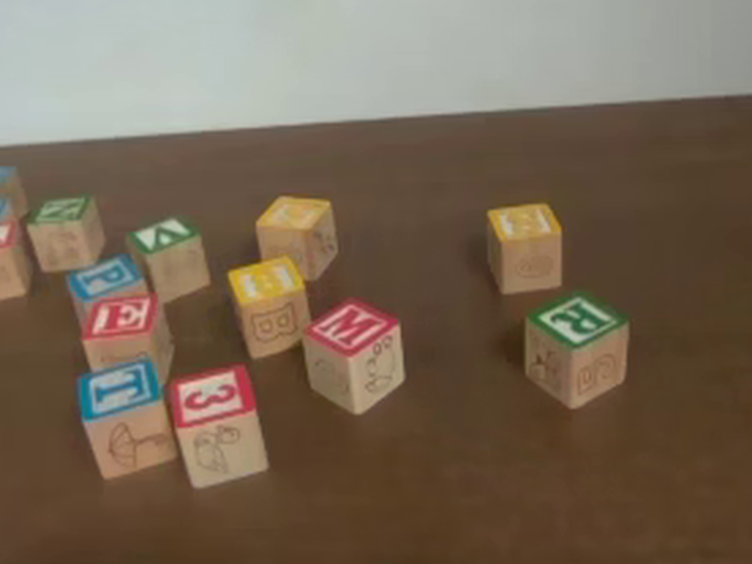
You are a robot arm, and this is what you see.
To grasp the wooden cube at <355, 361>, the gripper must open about 46 mm.
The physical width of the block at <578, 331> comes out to 40 mm.
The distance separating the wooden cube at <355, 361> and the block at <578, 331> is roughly 89 mm.
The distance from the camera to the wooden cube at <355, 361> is 352 mm.
